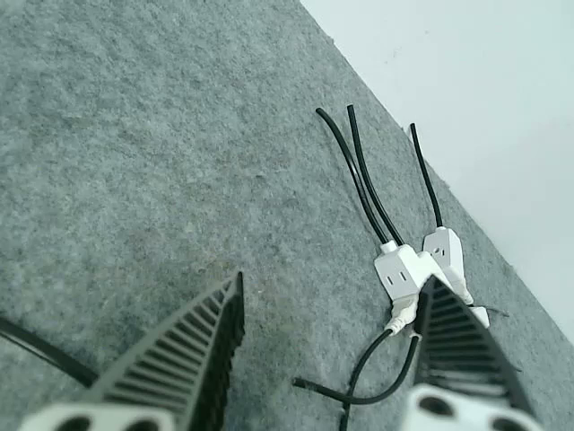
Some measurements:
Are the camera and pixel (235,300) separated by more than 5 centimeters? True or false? true
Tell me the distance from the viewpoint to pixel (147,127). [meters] Roughly 0.211 meters.
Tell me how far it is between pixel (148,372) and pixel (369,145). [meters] 0.334 meters or so.
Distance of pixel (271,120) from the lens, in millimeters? It's roughly 288 millimeters from the lens.
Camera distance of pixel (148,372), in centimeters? About 8.1 centimeters from the camera.
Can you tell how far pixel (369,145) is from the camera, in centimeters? The depth is 38.2 centimeters.
